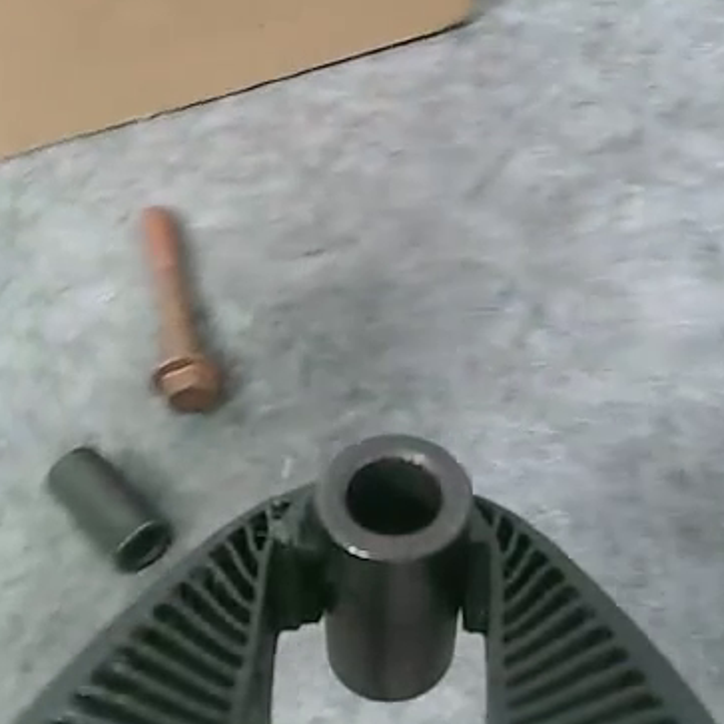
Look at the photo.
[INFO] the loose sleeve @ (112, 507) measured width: 1.8 cm
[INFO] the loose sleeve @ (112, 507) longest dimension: 3.8 cm
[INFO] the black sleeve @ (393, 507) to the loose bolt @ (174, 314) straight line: 17.2 cm
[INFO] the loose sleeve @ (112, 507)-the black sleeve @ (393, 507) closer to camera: the black sleeve
